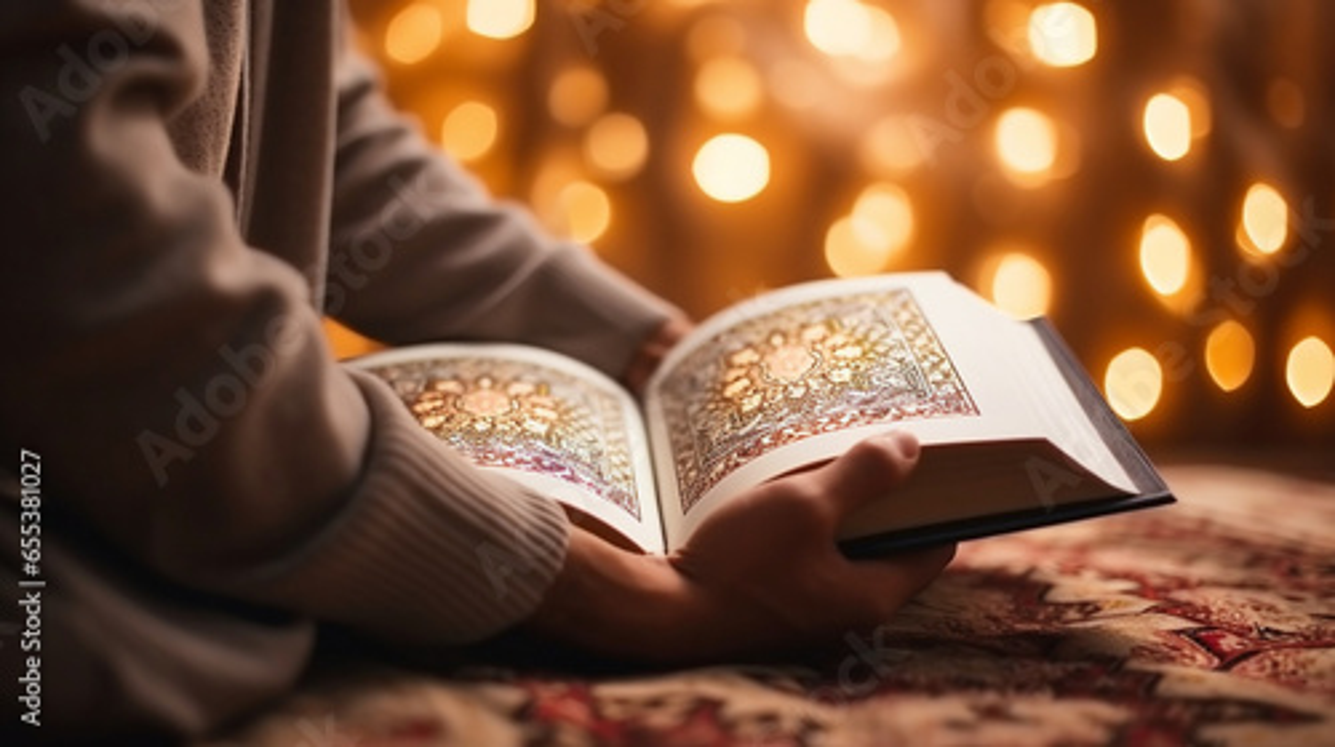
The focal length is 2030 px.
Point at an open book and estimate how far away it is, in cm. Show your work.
Position in the image: (796, 417)
Opposite edges: (356, 361), (1133, 441)
Size in the image = sqrt((1133 - 356)^2 + (441 - 361)^2) = 781 px
Real size ≈ 30.0 cm
Distance from the camera = focal length * real size / size in the image = 2030 * 30.0 / 781 = 78.0 cm
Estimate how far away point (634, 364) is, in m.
0.956
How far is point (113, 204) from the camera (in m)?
0.617
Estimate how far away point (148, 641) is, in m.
0.621
